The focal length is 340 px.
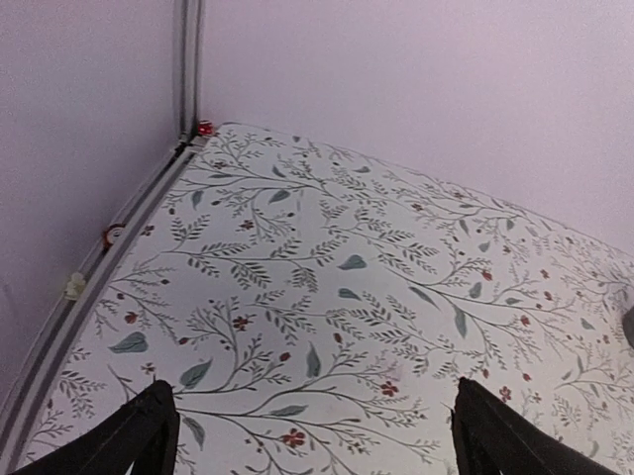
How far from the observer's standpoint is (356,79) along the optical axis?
1.352ft

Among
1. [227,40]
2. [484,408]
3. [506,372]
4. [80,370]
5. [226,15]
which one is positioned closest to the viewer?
[484,408]

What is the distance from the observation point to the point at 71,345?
0.736ft

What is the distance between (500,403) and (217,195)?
0.353 m

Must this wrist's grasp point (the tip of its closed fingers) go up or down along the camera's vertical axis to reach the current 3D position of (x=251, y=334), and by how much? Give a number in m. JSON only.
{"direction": "down", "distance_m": 0.034}

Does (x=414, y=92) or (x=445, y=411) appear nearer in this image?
(x=445, y=411)

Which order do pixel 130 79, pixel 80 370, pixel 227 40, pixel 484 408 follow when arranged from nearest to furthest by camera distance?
pixel 484 408 < pixel 80 370 < pixel 130 79 < pixel 227 40

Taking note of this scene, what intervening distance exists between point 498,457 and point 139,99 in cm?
44.5

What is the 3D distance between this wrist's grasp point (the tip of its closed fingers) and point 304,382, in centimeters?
17.4

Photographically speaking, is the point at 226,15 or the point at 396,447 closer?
the point at 396,447

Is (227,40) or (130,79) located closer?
(130,79)

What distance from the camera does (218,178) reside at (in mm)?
394

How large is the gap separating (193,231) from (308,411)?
20.8 centimetres

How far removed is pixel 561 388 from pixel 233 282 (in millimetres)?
374

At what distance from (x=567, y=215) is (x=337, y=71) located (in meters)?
0.463

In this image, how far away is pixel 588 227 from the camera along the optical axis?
0.489 meters

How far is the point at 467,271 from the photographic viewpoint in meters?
0.371

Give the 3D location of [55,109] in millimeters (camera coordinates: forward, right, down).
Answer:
(221, -225, -108)

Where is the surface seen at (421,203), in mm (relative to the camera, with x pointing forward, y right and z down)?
(439, 145, -41)

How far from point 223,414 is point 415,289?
0.733ft

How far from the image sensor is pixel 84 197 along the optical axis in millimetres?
303

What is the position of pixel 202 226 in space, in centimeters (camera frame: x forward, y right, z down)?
(34.1, -11.7, -0.8)

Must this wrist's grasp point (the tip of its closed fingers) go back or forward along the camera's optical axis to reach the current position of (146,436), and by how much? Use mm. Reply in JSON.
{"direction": "back", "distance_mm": 17}

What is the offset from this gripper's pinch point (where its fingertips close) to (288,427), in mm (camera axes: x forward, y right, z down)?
(132, -20, 95)

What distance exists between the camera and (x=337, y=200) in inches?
16.11

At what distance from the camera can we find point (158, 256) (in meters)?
0.303

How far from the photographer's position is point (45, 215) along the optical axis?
0.245 m
